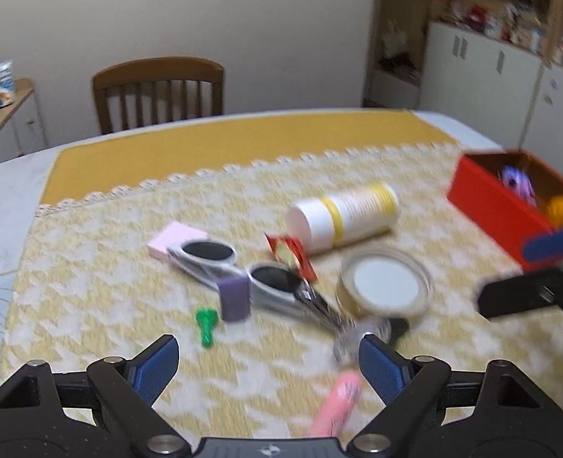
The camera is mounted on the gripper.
Work out how far the round jar lid at (386, 284) is from the camera's viewpoint. Answer in centimeters. A rough figure will do. Just the number. -> 26
How far does the camera sit from the wooden chair at (158, 91) (centimeters)? A rough figure will do. Just the number. -> 106
How far do you reckon the pink tube at (337, 406) is from the wooden chair at (158, 91) (centimeters)? A rough figure will do. Just the number. -> 113
distance from camera to the purple block at (234, 299) (centimeters)? A rough figure will do. Just the number. -> 24
From where the camera stands, is the red tin at (494, 206) or the red wrapper at (290, 253) closer? -> red wrapper
Please report the distance between the lens and the pink tube at (337, 406). Answer in centimeters. A rough figure will do. Just the number. -> 18
